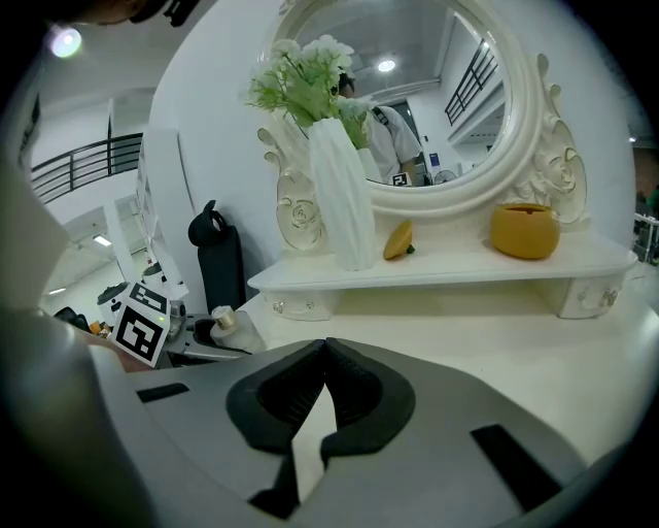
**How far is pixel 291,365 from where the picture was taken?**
roughly 2.8 inches

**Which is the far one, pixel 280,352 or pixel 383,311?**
pixel 383,311

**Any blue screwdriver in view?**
no

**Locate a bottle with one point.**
229,325

